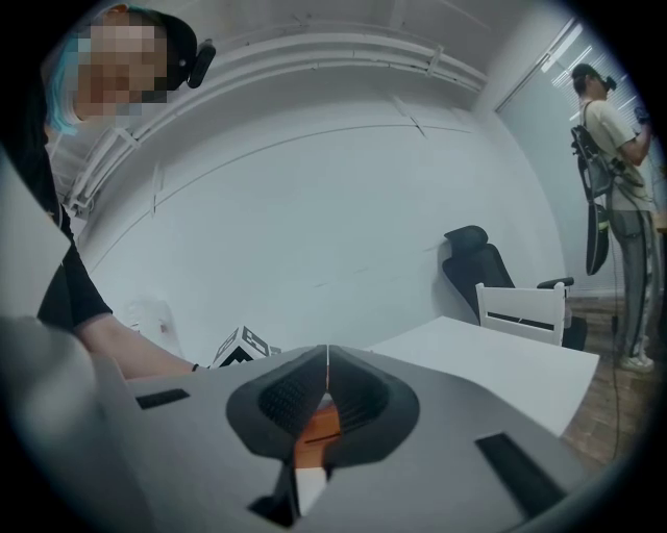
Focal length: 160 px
The distance from the camera to the spot at pixel (321, 206) is 922mm.
The spot at pixel (449, 246) has a depth from the camera of 914mm.
The depth of the spot at pixel (275, 325) is 840mm.
